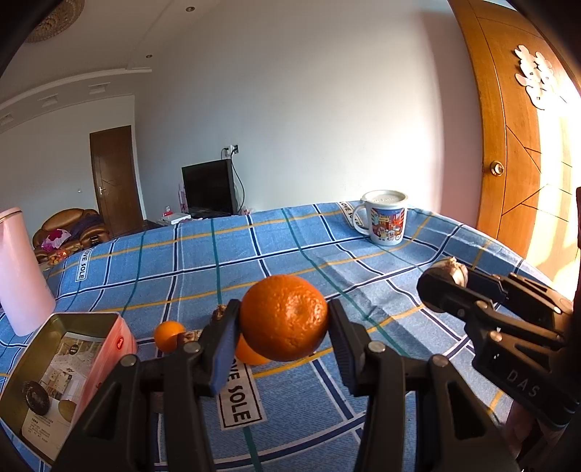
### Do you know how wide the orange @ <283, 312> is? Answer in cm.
4cm

